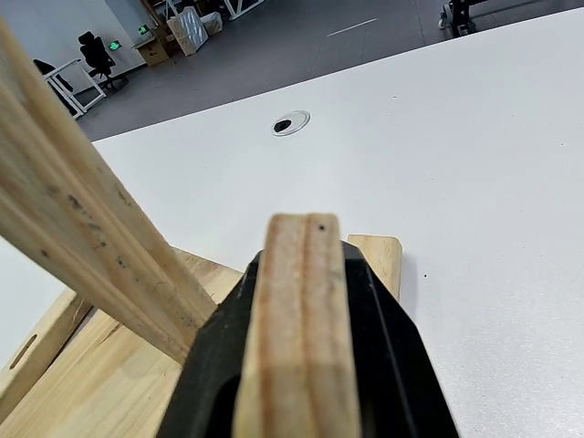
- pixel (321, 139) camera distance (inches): 13.6
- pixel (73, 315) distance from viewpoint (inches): 9.7
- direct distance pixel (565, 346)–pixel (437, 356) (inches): 2.5
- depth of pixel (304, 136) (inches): 14.2
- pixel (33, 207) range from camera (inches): 3.6
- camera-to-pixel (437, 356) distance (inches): 6.2
